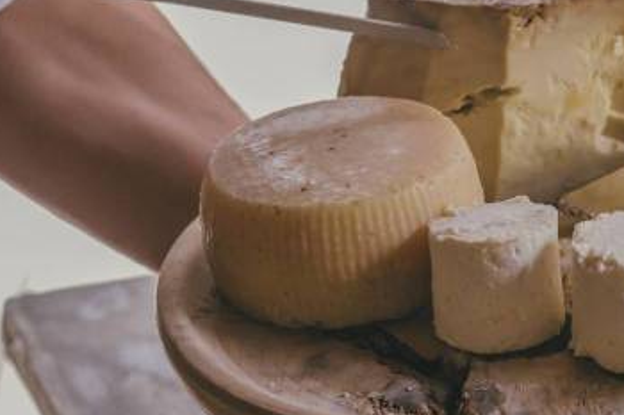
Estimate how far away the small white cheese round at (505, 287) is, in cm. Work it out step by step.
Opposite edges: (496, 202), (496, 357)
Physical size ≈ 7.5 cm
Size in pixels = 357 − 202 = 155 px
Focal length ≈ 1850 px
Distance from the camera = focal length × physical size / size in pixels = 1850 × 7.5 / 155 = 89.5 cm
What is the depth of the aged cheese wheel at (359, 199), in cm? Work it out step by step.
Opposite edges: (201, 201), (484, 201)
Physical size ≈ 14.3 cm
Size in pixels = 484 − 201 = 283 px
Distance from the camera = focal length × physical size / size in pixels = 1850 × 14.3 / 283 = 93.5 cm
